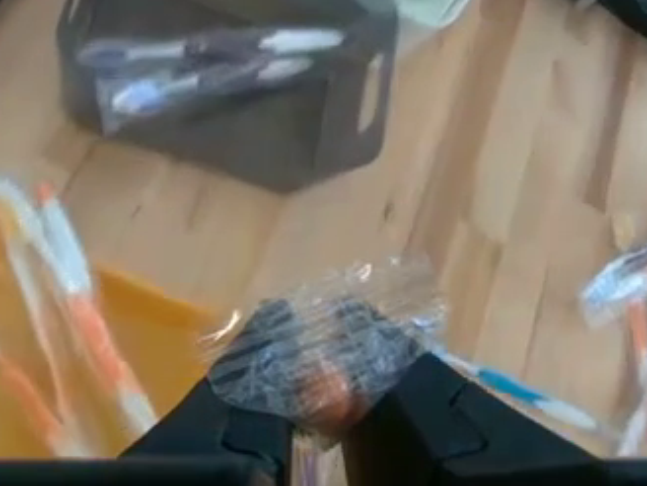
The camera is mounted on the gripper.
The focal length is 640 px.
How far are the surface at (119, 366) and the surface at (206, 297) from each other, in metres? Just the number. 0.091
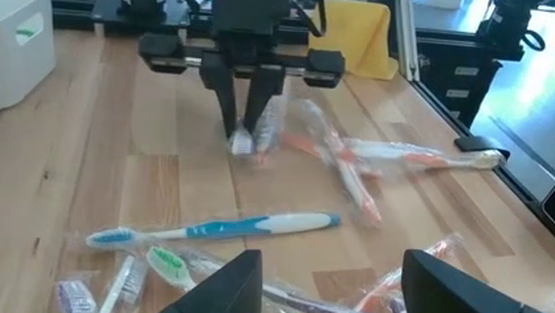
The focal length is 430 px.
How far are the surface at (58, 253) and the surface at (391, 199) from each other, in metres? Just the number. 0.263
